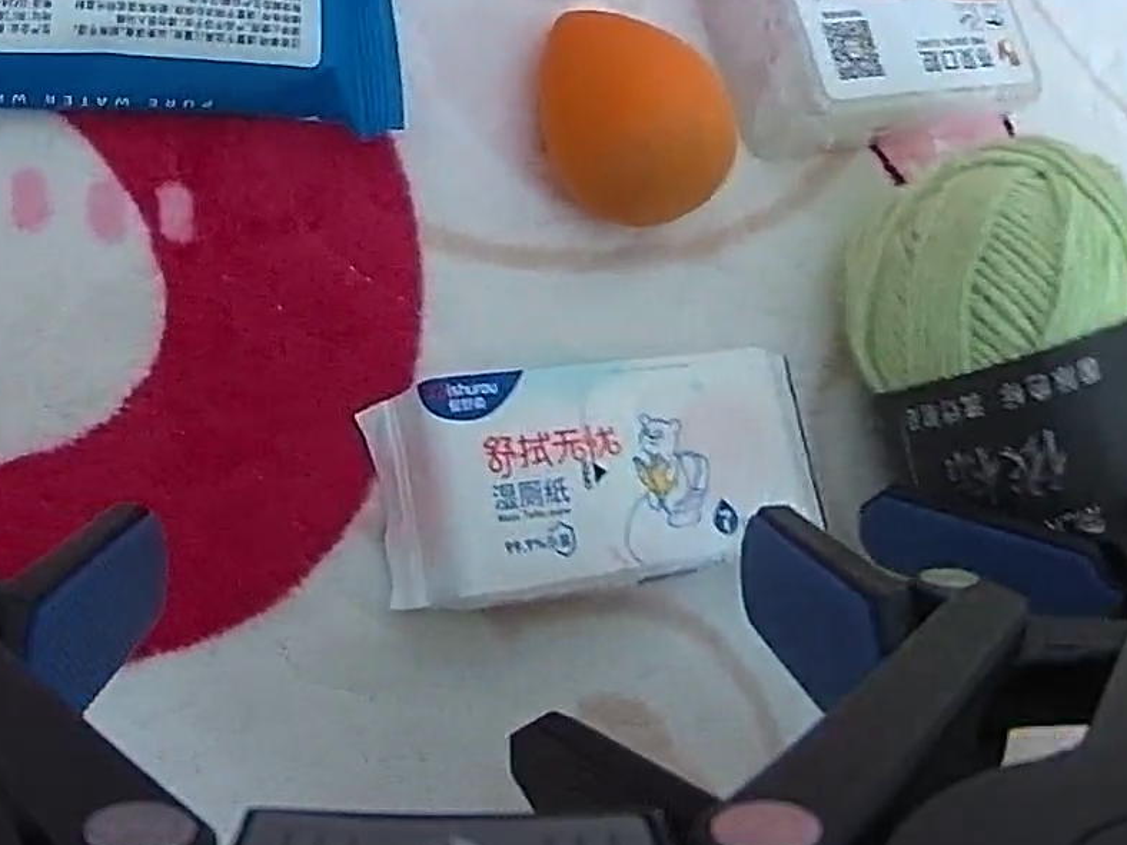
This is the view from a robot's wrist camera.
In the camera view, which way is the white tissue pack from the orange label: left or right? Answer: Left.
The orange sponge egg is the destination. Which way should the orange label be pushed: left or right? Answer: Left.
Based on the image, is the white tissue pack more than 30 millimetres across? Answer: Yep.
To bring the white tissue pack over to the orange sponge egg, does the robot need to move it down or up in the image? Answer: Up.
